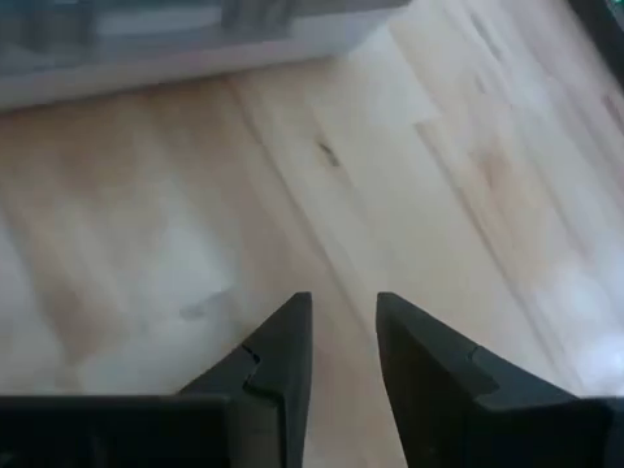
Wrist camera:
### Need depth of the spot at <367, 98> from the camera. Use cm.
roughly 17.5 cm

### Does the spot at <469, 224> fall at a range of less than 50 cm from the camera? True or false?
true

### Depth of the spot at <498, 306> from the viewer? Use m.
roughly 0.174 m

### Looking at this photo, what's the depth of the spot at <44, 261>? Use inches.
roughly 3.8 in

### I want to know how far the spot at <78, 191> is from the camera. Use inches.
roughly 4.1 in

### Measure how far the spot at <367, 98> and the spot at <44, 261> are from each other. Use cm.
roughly 13.1 cm

